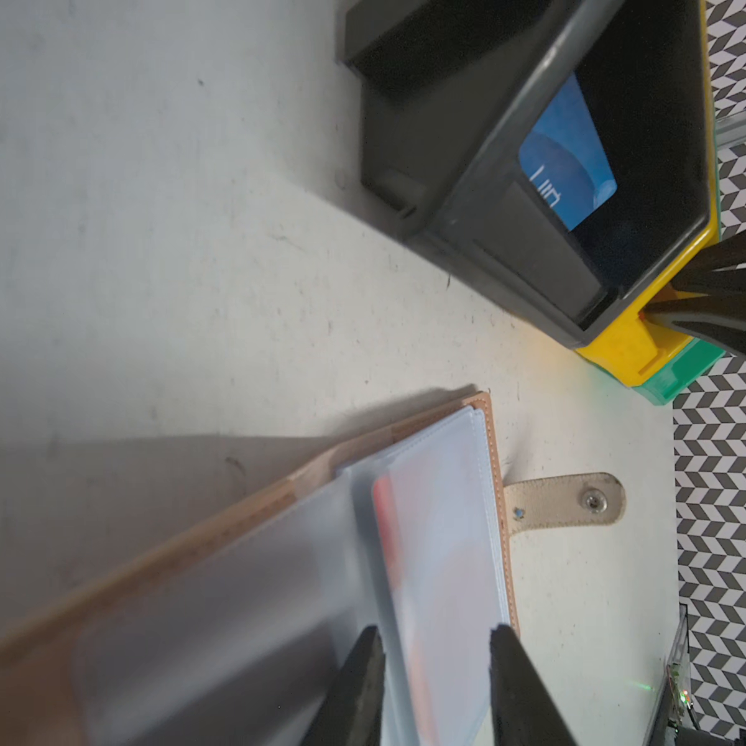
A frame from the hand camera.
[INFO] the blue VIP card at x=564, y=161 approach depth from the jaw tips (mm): 92
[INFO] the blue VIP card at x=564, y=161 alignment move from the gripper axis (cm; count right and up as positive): (4.8, 9.1)
